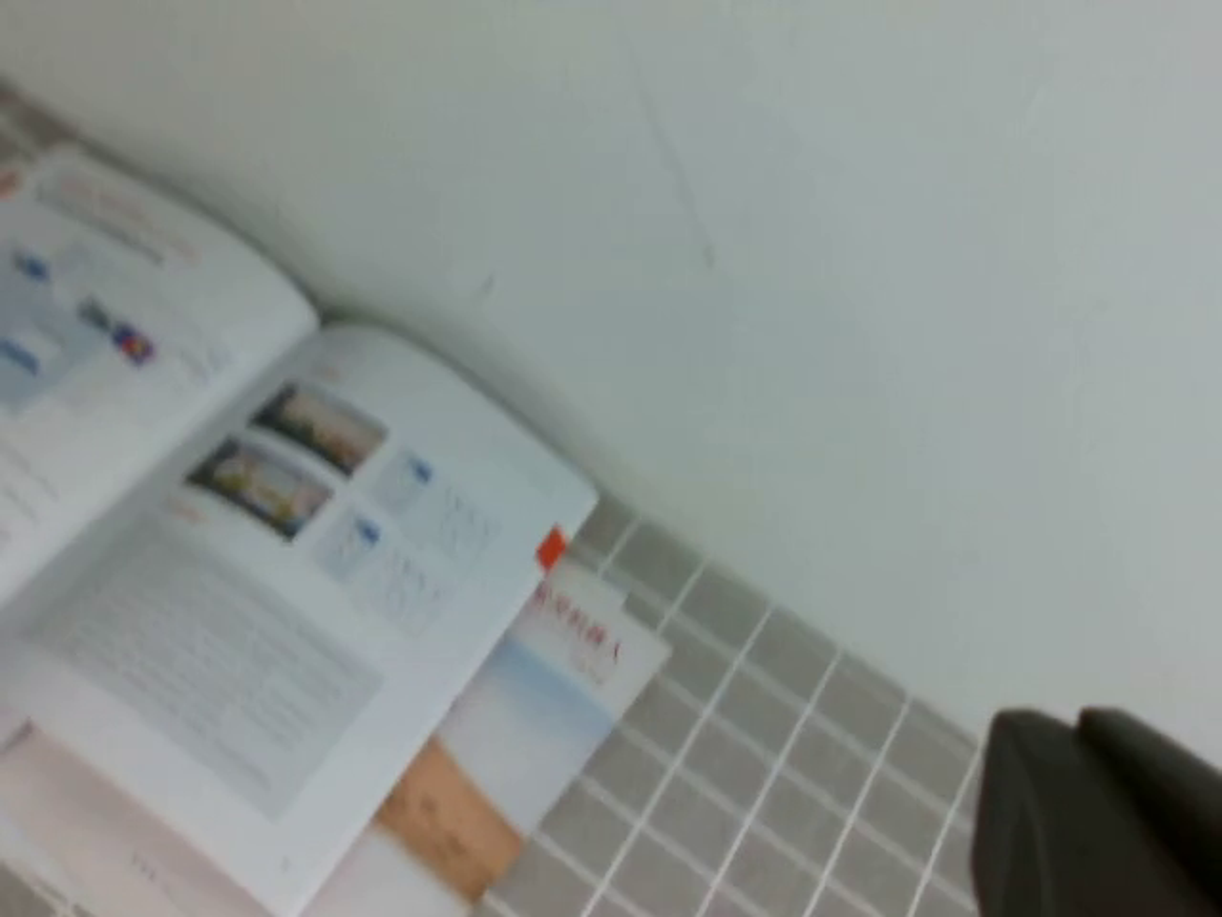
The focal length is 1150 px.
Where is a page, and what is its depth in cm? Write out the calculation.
Location: (260, 654)
Opposite edges: (140, 802), (471, 388)
Apparent span = √((471 - 140)² + (802 - 388)²) = 530 px
Physical span ≈ 27.6 cm
Depth = focal length · physical span / apparent span = 1150 · 27.6 / 530 = 59.9 cm
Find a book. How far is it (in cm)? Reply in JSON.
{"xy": [277, 530], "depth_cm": 58.6}
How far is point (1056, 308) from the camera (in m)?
0.440
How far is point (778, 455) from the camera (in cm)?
60.8
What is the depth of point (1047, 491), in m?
0.529
